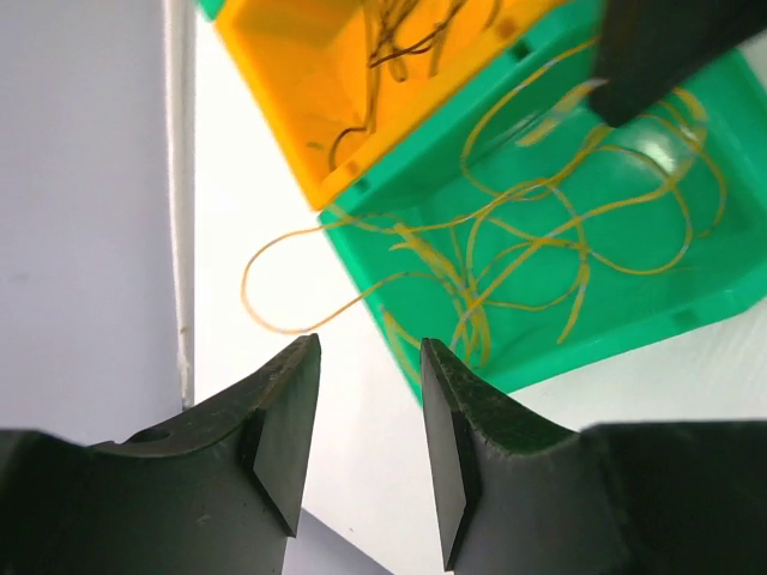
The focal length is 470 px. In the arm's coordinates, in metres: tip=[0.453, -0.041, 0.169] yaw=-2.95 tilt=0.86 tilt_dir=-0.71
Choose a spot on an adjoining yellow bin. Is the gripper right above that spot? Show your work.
Adjoining yellow bin: pixel (344, 74)
Spot straight below the gripper: (527, 269)
Error right in the picture ≈ -0.123 m
Error up in the picture ≈ 0.113 m
Picture right, in the arm's axes = (cos(yaw), sin(yaw)) = (cos(-2.95), sin(-2.95)) = (-0.982, -0.190)
Picture up, in the arm's axes = (-sin(yaw), cos(yaw)) = (0.190, -0.982)
Move = error right × picture right + error up × picture up = -0.123 × (-0.982, -0.190) + 0.113 × (0.190, -0.982) = (0.142, -0.088) m
Goal = tip + move = (0.453, -0.041) + (0.142, -0.088) = (0.595, -0.129) m
Distance to move = √(0.142² + (-0.088)²) = 0.167 m
Lined up (within 0.02 m)? 0.167 ≥ 0.02, so no
